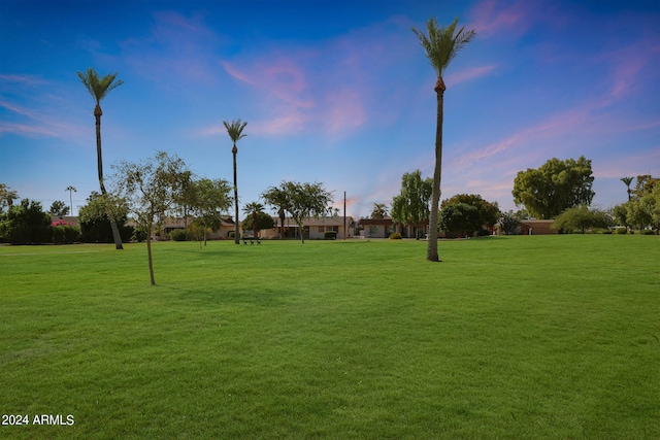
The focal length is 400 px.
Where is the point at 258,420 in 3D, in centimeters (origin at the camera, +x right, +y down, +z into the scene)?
(-78, 219, 436)

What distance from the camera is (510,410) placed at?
15.1 ft

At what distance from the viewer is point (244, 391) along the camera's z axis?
5.03m

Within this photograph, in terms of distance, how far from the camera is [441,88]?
22609 mm

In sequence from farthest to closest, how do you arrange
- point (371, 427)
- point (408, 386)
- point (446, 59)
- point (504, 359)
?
point (446, 59) → point (504, 359) → point (408, 386) → point (371, 427)

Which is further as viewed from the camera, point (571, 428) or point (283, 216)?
point (283, 216)

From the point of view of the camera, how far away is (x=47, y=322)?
26.3 ft

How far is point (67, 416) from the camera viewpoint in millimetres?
4473

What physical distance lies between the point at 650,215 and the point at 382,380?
63466mm

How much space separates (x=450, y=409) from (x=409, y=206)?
56067 millimetres

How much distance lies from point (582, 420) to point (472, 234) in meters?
59.9

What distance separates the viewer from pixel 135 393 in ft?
16.2

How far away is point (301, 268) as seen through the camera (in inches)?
723

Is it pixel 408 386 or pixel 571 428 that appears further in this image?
pixel 408 386

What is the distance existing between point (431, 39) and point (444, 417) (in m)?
21.6

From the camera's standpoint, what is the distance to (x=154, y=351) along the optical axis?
635 centimetres

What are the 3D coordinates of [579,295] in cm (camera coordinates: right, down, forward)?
(692, 209, 1109)

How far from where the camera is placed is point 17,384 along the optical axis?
17.0ft

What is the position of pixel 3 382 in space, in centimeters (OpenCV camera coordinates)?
(-429, 214, 525)

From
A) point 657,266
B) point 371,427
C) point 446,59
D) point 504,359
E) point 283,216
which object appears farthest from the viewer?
point 283,216

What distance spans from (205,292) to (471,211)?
163 ft

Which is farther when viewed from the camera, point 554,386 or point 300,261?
point 300,261

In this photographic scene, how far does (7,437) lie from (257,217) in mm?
75234
